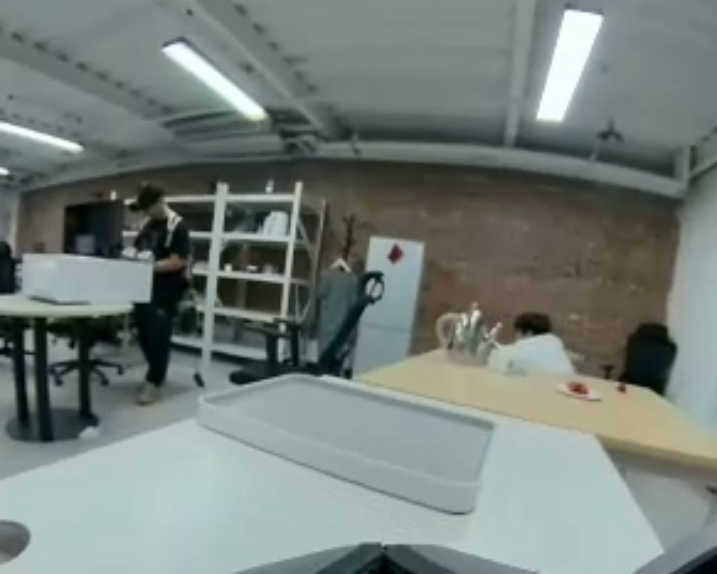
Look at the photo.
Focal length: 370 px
Tell me by how much pixel (636, 220) is farther from the camera than the grey rectangular tray at (353, 439). (in centimetres)
Answer: 289 centimetres
Estimate depth: pixel (664, 415). (in centimetres)
Answer: 90 centimetres
How much depth separates pixel (516, 284) from pixel (301, 267) (centimetres)?
Answer: 59 centimetres
How far off is pixel (710, 323) from whoever took this picture (centimetres)?
Answer: 237 centimetres
